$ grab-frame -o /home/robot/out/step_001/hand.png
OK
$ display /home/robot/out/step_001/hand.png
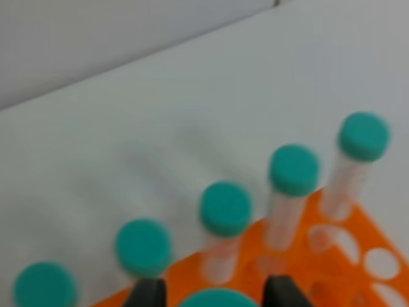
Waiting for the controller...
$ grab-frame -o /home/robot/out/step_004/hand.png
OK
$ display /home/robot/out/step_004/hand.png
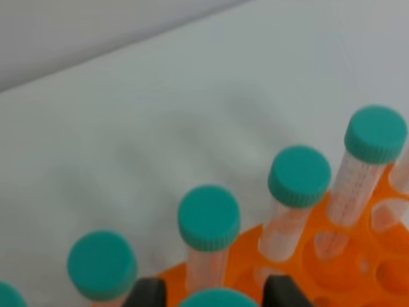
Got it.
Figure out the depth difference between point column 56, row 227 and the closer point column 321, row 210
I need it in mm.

48

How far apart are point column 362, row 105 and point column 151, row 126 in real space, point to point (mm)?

128

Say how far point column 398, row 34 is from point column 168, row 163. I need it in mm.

178

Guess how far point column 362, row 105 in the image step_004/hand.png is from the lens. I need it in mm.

343

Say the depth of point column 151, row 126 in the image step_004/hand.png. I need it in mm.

339

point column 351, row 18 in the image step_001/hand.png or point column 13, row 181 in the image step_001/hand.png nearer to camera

point column 13, row 181 in the image step_001/hand.png

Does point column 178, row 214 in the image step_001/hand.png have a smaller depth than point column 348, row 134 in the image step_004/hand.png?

No.

